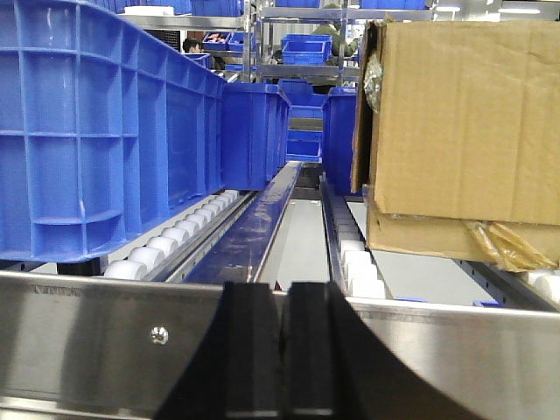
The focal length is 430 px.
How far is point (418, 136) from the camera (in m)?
0.354
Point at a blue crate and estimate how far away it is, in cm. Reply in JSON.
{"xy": [97, 131], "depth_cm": 30.8}
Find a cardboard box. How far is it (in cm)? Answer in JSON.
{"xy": [464, 131], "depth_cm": 34.7}
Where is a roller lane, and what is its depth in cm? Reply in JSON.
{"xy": [178, 239], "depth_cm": 38.5}
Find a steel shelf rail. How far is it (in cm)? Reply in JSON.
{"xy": [132, 342], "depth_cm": 22.8}
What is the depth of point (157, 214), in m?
0.402
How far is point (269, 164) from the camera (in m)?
0.744
